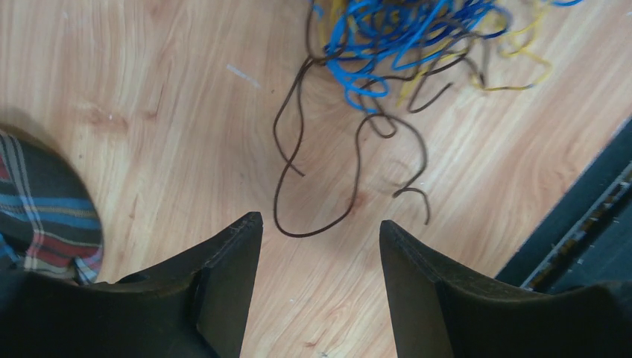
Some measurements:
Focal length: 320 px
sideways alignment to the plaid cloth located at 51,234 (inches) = left 7
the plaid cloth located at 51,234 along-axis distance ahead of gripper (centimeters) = 3
